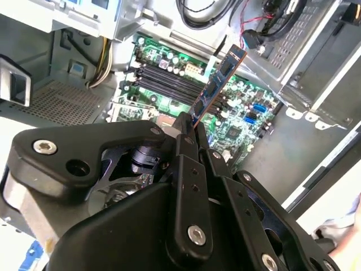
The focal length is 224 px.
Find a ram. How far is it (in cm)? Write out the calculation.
Location: (217, 84)
Edge pixels: (193, 118), (240, 48)
Size in pixels = sqrt((240 - 193)**2 + (118 - 48)**2) = 84 px
Physical size ~ 5.4 cm
Depth = focal length * physical size / size in pixels = 224 * 5.4 / 84 = 14.4 cm
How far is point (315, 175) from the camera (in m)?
0.236
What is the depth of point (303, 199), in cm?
24.7
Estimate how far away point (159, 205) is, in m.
0.076
